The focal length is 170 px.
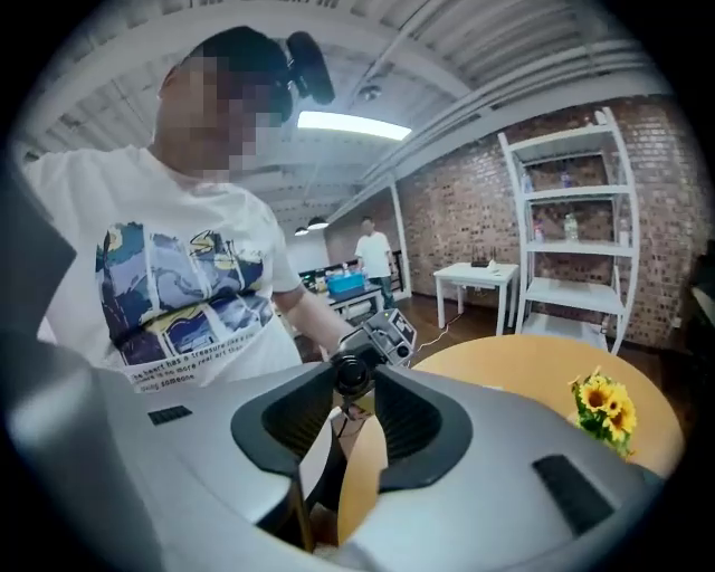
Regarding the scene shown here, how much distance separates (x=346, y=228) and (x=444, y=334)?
4.635 m

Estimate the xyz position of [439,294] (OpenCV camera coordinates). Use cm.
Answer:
(107.5, 18.6, 196.7)

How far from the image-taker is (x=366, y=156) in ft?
9.430

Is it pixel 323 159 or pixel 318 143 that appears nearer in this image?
pixel 318 143

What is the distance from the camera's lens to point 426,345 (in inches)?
72.01

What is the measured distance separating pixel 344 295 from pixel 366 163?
295.7 centimetres

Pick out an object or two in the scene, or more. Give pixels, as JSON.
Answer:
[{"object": "cap", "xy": [352, 374]}]

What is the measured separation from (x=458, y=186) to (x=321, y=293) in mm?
2410

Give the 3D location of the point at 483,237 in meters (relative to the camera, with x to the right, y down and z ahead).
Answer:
(1.743, -0.568, 1.906)

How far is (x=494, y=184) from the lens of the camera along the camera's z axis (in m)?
1.555

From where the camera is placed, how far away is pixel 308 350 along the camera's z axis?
6.982 feet

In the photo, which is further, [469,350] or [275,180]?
[275,180]

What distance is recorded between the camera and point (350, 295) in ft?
5.421

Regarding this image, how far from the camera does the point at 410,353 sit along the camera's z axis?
23.3cm

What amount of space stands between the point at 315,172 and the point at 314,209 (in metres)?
2.085

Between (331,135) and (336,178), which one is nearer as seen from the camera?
(331,135)

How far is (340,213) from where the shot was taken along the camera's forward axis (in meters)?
5.371

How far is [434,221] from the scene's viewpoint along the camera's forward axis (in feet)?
8.472
